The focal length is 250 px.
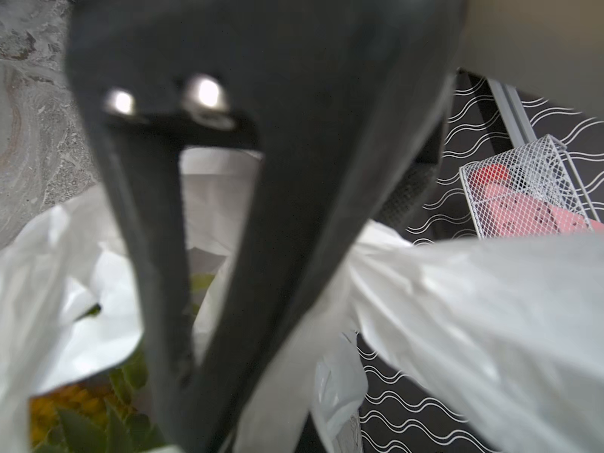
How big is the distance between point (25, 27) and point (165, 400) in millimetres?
460

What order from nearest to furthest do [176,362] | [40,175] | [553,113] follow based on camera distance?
[176,362], [40,175], [553,113]

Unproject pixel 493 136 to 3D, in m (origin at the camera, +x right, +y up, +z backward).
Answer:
(0.370, 0.164, -0.527)

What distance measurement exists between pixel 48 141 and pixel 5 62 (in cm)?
9.2

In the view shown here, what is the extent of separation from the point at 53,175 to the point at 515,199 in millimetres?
596

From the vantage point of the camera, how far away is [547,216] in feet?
1.201

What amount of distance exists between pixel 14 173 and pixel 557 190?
0.650 m

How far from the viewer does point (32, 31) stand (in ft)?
0.920

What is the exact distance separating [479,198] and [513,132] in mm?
164

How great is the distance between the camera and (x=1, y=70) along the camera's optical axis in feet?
0.823

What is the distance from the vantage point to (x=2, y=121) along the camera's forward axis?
24.3cm

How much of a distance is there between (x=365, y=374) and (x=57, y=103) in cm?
72.0

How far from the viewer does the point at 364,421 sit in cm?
59.4

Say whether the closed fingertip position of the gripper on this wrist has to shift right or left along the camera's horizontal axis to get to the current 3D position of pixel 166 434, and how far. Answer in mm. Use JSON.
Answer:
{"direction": "left", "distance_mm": 26}

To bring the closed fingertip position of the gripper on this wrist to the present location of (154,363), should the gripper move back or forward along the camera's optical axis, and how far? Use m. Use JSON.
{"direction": "back", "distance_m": 0.040}

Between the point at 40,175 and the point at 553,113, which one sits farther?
the point at 553,113

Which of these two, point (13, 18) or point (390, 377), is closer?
point (390, 377)

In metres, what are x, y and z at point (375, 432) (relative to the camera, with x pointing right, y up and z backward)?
(0.161, -0.434, -0.597)

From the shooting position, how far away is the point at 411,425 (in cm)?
8.9

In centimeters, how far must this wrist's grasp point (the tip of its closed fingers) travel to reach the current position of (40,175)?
34.3

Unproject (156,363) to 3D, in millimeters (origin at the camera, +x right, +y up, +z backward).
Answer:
(-34, -29, -56)

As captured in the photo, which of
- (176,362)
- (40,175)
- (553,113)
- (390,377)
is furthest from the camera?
(553,113)

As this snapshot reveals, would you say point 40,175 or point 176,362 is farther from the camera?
point 40,175

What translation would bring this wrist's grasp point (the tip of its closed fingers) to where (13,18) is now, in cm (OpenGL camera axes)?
(-33.8, 28.3, -17.3)

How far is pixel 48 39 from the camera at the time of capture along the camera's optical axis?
291 millimetres

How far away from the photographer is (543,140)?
14.79 inches
